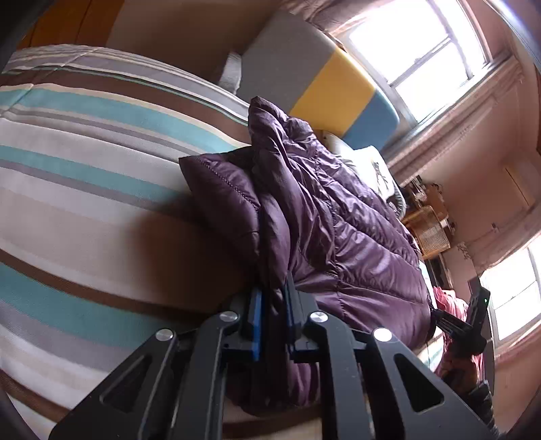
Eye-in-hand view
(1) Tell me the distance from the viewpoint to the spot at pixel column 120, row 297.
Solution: 0.099 m
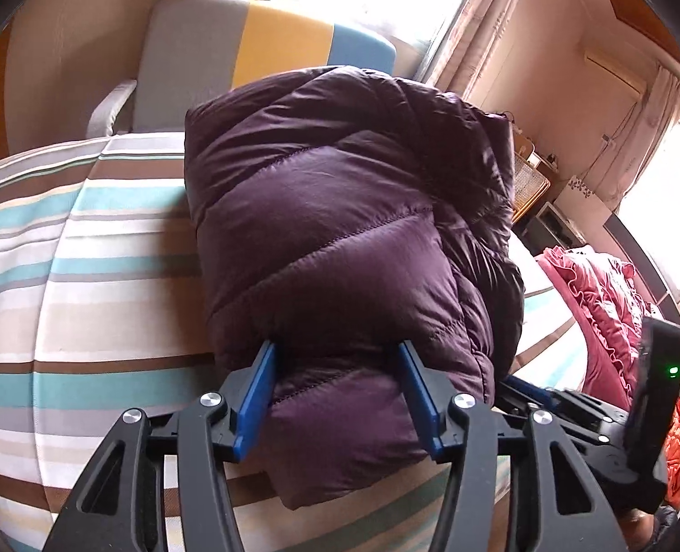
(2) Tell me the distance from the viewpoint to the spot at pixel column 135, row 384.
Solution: 0.115 m
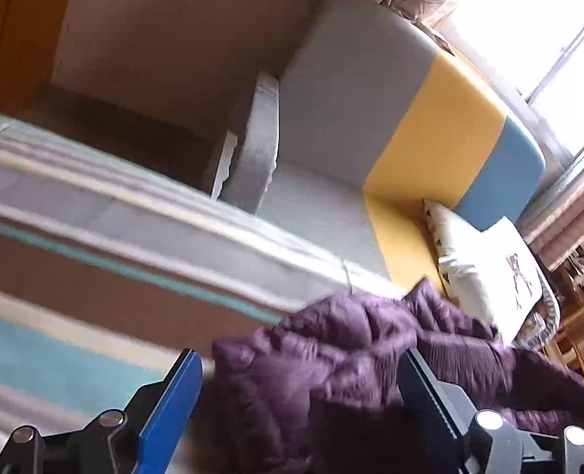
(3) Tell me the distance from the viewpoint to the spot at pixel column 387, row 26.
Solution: 0.773 m
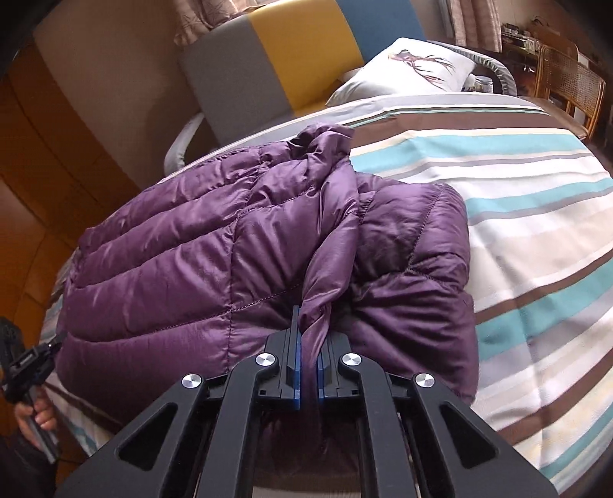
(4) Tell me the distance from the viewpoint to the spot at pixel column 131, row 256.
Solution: 0.160 m
